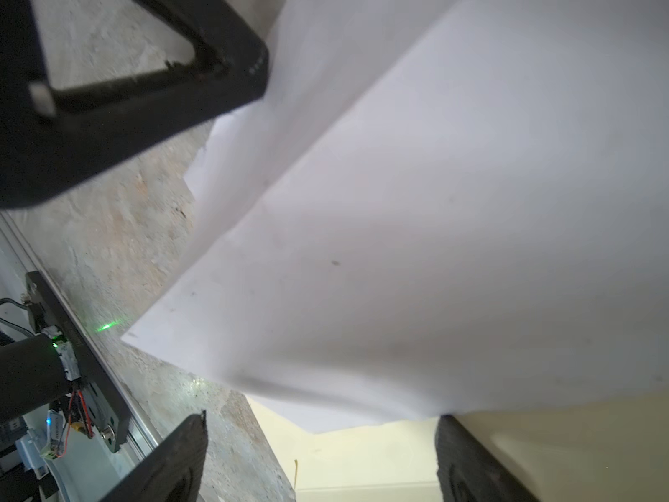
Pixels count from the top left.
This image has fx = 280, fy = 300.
Compute the norm of the vector from the surface at 166,81 to the surface at 24,318. Answer: Straight-line distance, the surface at 166,81 to the surface at 24,318: 14.4 inches.
Are the camera and the surface at 66,473 less than 40 inches apart? Write 1 for yes and 0 for no. Answer: 1
i need the depth for the surface at 166,81 Answer: The estimated depth of the surface at 166,81 from the camera is 3.0 inches.
Please tell me whether the surface at 584,91 or the surface at 24,318 is farther from the camera. Answer: Ranking the surface at 584,91 and the surface at 24,318 by depth, the farther comes out as the surface at 24,318.
What's the straight distance from the surface at 277,37 over to the surface at 479,401? Answer: The distance of the surface at 277,37 from the surface at 479,401 is about 5.0 inches.
which is nearer, the surface at 117,222 or the surface at 277,37 Answer: Comparing the surface at 117,222 and the surface at 277,37, the smaller distance from the camera belongs to the surface at 277,37.
Depth of the surface at 479,401 from the viewer? Answer: The camera is separated from the surface at 479,401 by 3.3 inches.
